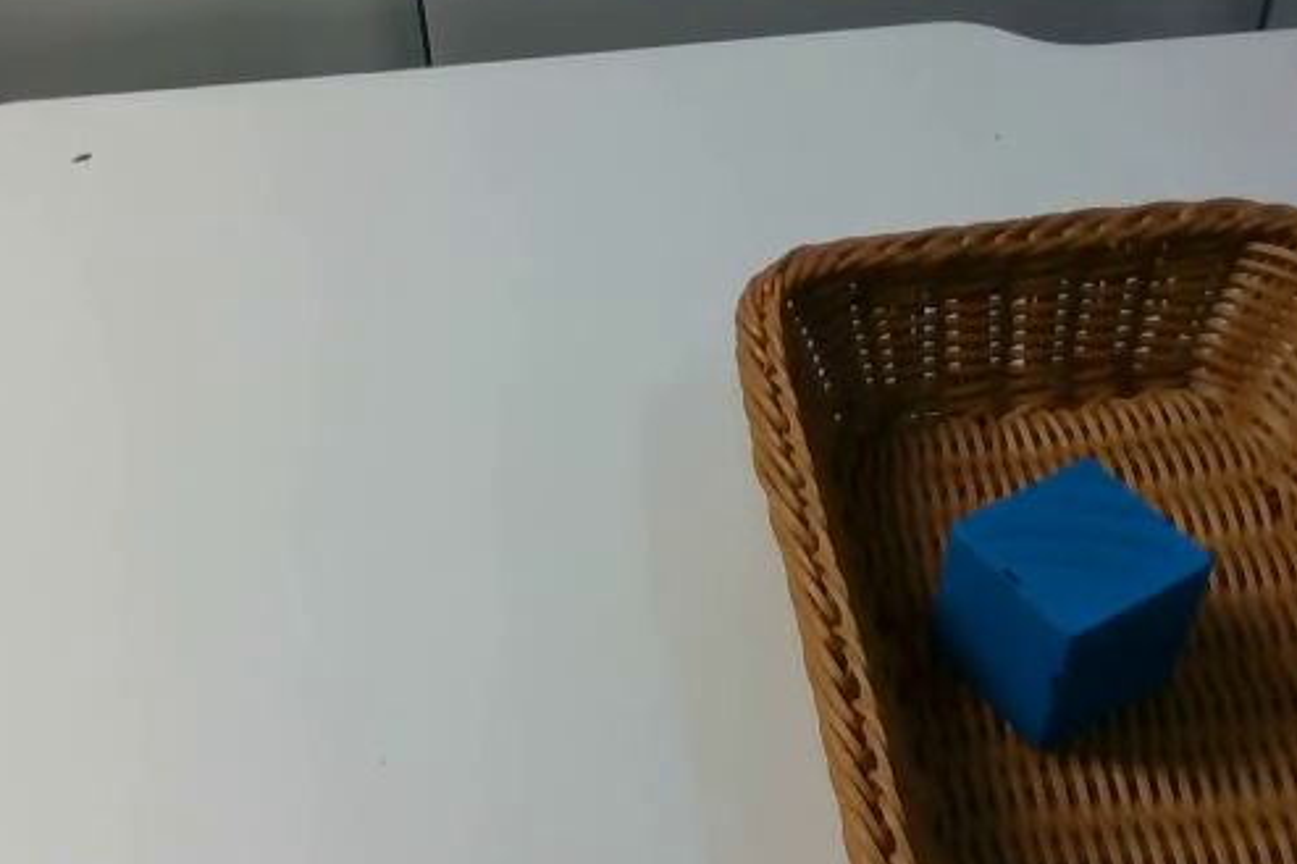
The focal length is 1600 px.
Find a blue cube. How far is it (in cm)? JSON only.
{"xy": [1069, 600], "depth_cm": 43.2}
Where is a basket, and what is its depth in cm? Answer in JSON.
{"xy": [833, 673], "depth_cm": 42.4}
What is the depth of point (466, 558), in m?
0.557
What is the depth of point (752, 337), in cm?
51.5
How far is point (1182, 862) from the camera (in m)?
0.438
